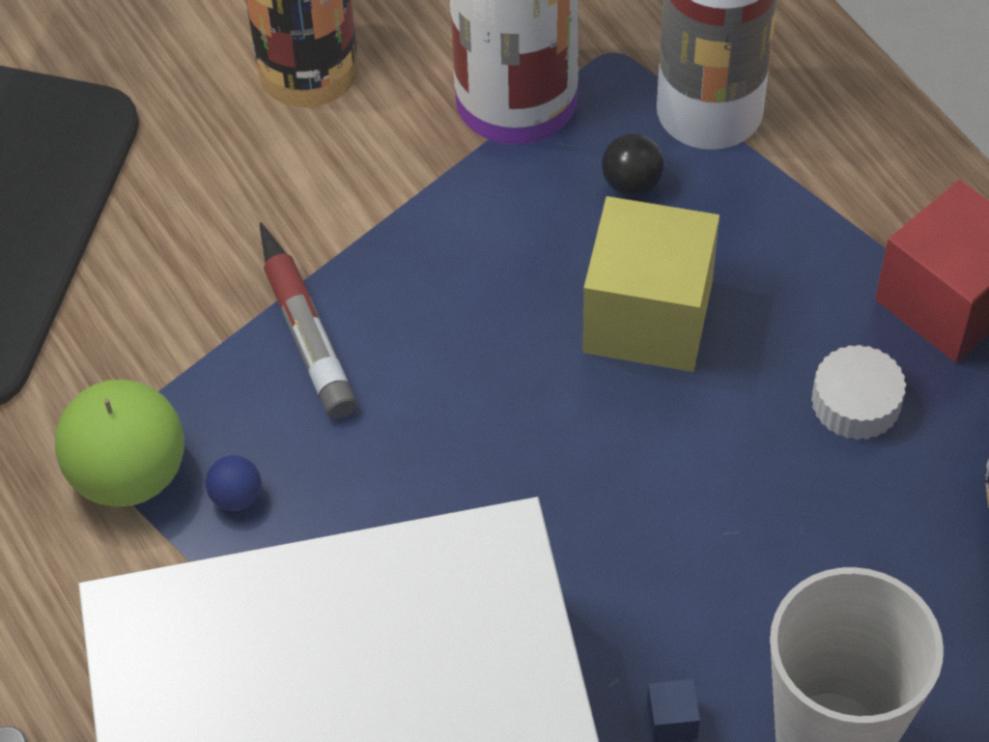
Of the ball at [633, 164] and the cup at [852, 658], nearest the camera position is the cup.
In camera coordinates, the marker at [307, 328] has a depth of 116.7 cm.
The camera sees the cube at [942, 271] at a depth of 113.0 cm.
